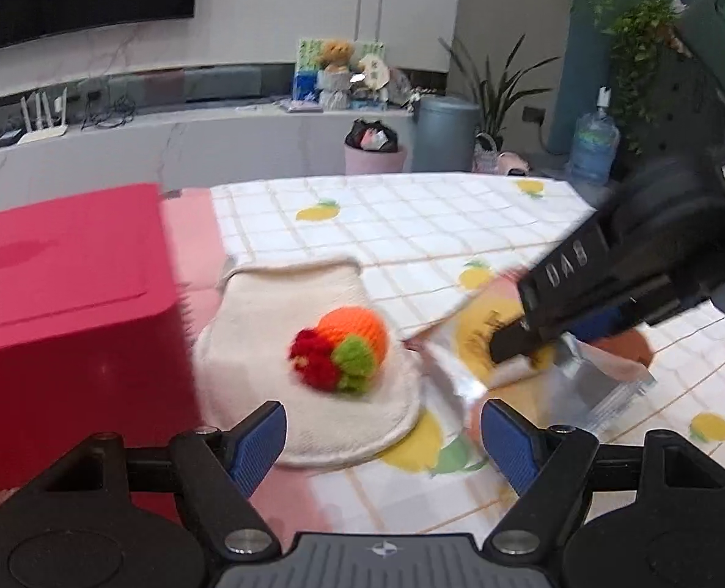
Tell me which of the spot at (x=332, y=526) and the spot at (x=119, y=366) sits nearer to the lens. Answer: The spot at (x=119, y=366).
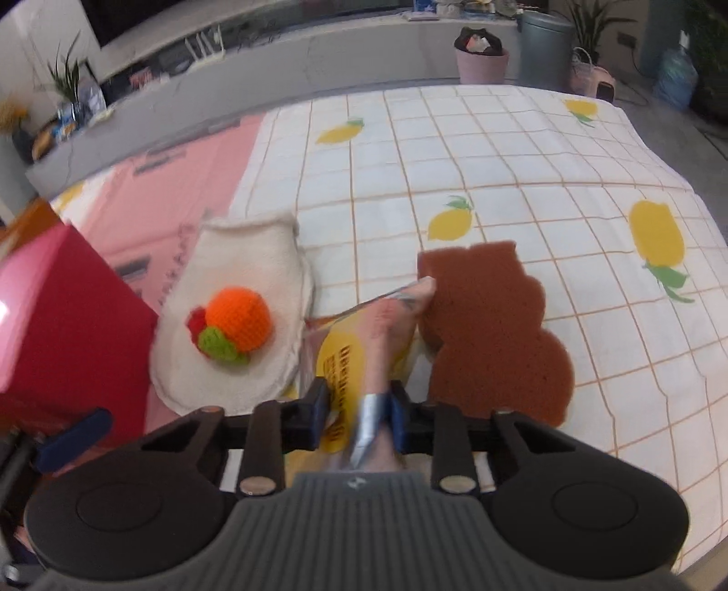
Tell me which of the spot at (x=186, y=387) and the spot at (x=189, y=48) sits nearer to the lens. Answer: The spot at (x=186, y=387).
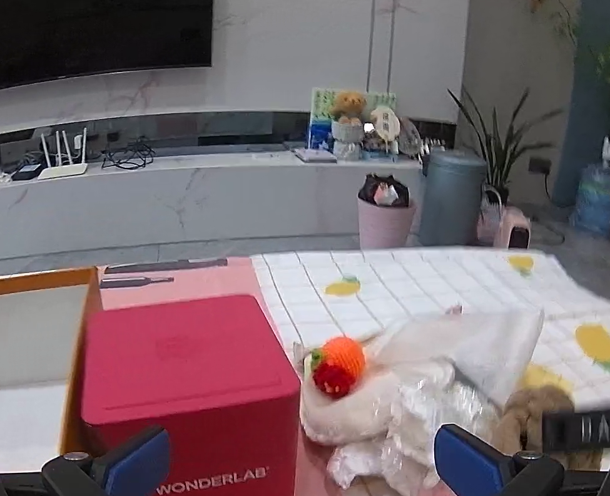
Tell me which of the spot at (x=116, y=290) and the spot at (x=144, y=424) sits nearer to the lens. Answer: The spot at (x=144, y=424).
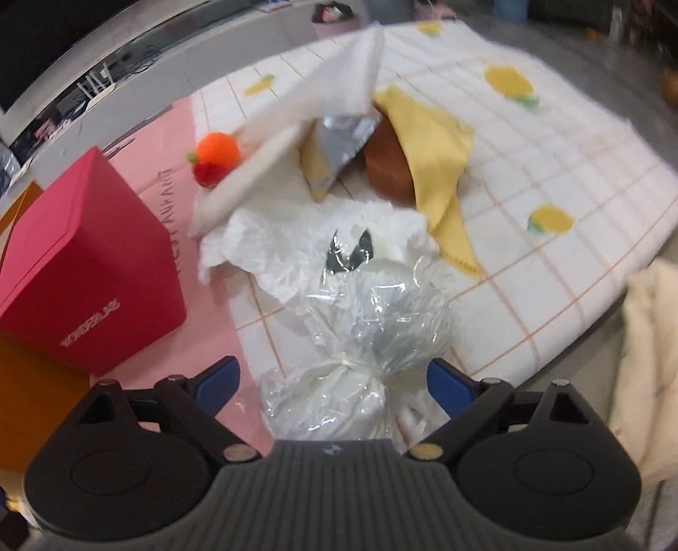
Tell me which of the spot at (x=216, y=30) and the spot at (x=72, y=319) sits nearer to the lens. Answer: The spot at (x=72, y=319).
